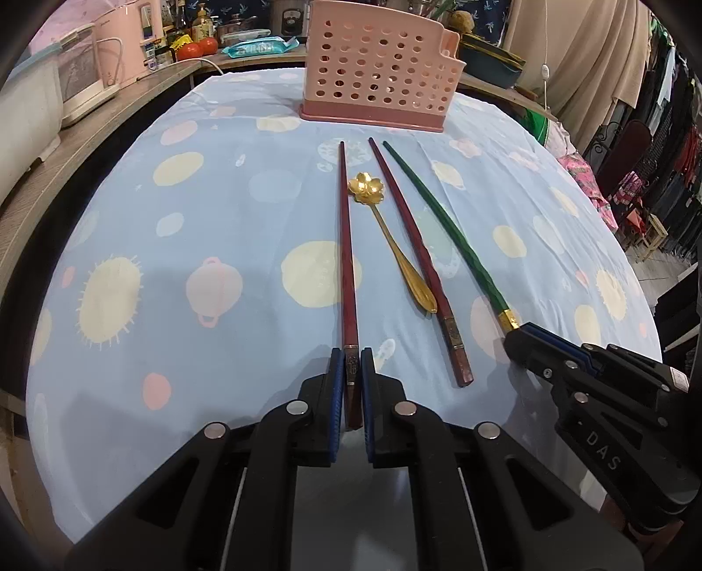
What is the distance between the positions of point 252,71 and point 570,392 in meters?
0.641

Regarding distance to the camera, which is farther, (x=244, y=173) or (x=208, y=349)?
(x=244, y=173)

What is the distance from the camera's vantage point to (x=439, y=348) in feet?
0.454

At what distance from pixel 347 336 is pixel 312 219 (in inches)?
3.36

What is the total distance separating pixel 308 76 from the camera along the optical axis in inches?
8.77

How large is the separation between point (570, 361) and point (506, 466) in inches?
3.42

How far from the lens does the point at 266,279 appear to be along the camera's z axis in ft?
0.485

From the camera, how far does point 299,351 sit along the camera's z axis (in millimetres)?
128

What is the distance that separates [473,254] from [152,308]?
0.688 ft

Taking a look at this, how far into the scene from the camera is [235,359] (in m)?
0.121

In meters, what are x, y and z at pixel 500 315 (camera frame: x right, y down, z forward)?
(0.094, 0.019, 0.152)

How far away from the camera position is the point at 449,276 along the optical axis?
0.166 m

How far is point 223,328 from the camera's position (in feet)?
0.420

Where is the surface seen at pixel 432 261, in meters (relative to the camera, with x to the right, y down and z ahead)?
(0.053, -0.016, 0.171)

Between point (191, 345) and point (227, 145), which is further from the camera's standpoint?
point (227, 145)

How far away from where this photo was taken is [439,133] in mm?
287

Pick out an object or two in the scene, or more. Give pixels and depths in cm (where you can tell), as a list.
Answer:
- green chopstick (443, 224): 19.1 cm
- blue patterned cloth (197, 219): 16.5 cm
- wooden counter (109, 114)
- pink perforated utensil holder (377, 66): 21.8 cm
- gold flower-bowl spoon (386, 229): 18.1 cm

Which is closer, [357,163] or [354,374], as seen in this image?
[354,374]
